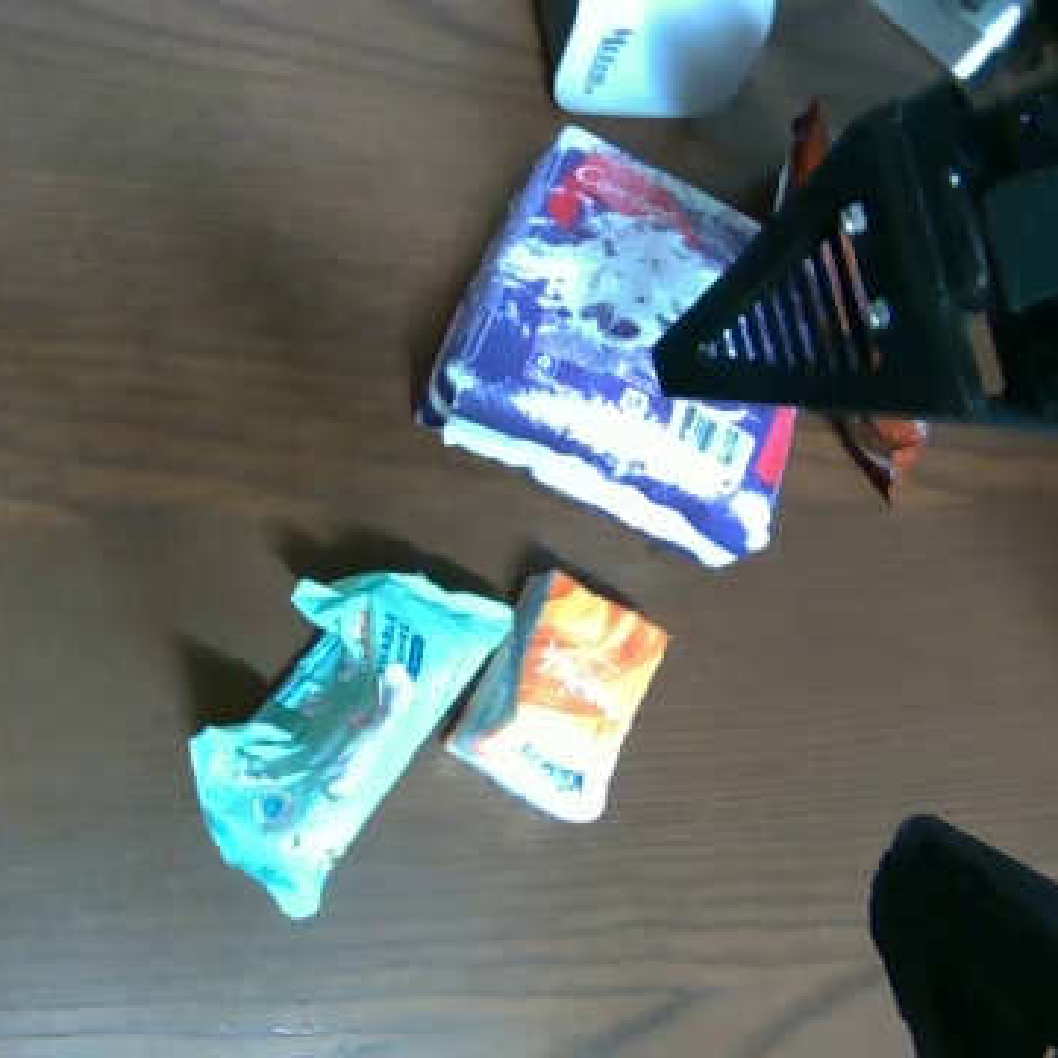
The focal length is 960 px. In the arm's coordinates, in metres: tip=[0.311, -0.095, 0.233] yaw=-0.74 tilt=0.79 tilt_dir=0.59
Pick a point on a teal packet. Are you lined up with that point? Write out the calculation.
Teal packet: pixel (295, 768)
Where the gripper would land if lowered vertically: (252, 839)
Offset right in the picture ~ 0.012 m
Offset up in the picture ~ 0.021 m
Picture right, in the arm's axes = (cos(yaw), sin(yaw)) = (cos(-0.74), sin(-0.74)) = (0.738, -0.674)
Picture up, in the arm's axes = (-sin(yaw), cos(yaw)) = (0.674, 0.738)
Move = offset right * picture right + offset up * picture up = 0.012 * (0.738, -0.674) + 0.021 * (0.674, 0.738) = (0.023, 0.007) m
New position = tip + move = (0.311, -0.095) + (0.023, 0.007) = (0.334, -0.088) m
Length of the move = sqrt(0.023**2 + 0.007**2) = 0.024 m
Lined up (within 0.02 m)? 0.024 >= 0.02, so no
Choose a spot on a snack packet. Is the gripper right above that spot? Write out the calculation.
Snack packet: pixel (542, 730)
Where the gripper would land if lowered vertically: (252, 839)
Offset right in the picture ~ 0.094 m
Offset up in the picture ~ 0.035 m
Picture right, in the arm's axes = (cos(yaw), sin(yaw)) = (cos(-0.74), sin(-0.74)) = (0.738, -0.674)
Picture up, in the arm's axes = (-sin(yaw), cos(yaw)) = (0.674, 0.738)
Move = offset right * picture right + offset up * picture up = 0.094 * (0.738, -0.674) + 0.035 * (0.674, 0.738) = (0.093, -0.038) m
New position = tip + move = (0.311, -0.095) + (0.093, -0.038) = (0.404, -0.133) m
Length of the move = sqrt(0.093**2 + (-0.038)**2) = 0.100 m
Lined up (within 0.02 m)? 0.100 >= 0.02, so no
